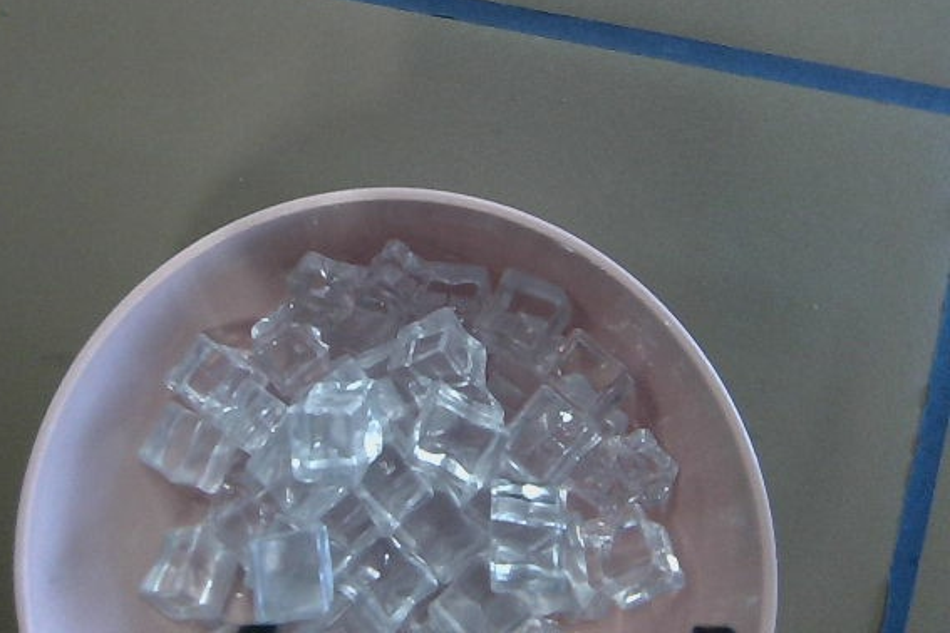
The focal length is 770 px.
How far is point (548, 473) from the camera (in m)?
0.25
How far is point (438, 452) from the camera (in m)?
0.24
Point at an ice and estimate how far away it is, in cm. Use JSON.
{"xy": [289, 561], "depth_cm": 23.0}
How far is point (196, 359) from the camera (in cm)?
26.0
